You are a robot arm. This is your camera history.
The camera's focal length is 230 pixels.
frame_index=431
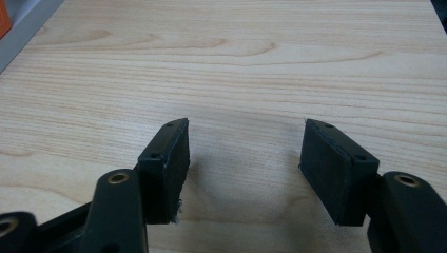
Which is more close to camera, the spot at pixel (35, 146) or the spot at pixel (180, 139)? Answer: The spot at pixel (180, 139).
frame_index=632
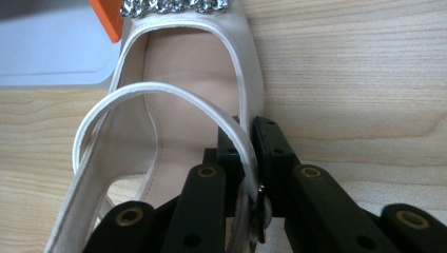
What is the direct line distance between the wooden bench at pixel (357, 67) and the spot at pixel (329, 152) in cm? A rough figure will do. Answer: Around 5 centimeters.
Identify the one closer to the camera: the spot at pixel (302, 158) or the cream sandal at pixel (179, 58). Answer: The spot at pixel (302, 158).
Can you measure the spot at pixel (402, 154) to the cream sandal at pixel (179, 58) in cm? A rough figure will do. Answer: Around 14 centimeters.
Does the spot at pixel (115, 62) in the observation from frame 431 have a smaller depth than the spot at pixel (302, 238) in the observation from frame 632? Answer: No.
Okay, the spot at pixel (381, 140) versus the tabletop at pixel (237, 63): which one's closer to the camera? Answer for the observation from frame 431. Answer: The spot at pixel (381, 140).
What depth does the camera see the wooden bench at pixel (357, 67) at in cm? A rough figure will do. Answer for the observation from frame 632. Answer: Around 12 centimeters.
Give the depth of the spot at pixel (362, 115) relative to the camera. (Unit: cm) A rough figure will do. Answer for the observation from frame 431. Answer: Around 12 centimeters.
